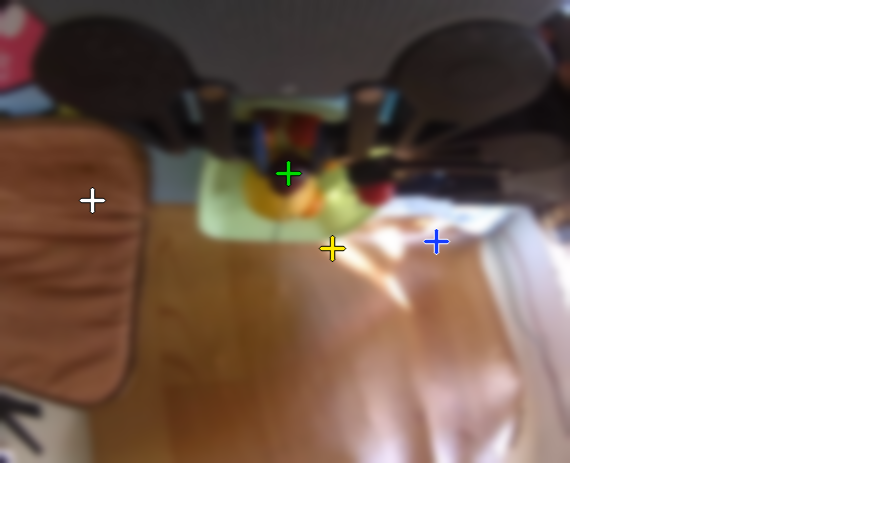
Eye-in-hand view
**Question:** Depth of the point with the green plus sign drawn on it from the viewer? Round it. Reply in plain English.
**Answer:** The distance from the camera to the point with the green plus sign drawn on it is 0.14 m.

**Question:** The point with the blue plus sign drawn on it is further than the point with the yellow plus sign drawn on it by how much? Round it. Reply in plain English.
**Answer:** The point with the blue plus sign drawn on it sits deeper in the scene than the point with the yellow plus sign drawn on it, by 0.09 m.

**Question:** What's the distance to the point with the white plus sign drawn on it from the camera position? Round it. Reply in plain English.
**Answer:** The distance from the camera to the point with the white plus sign drawn on it comes out to 0.23 m.

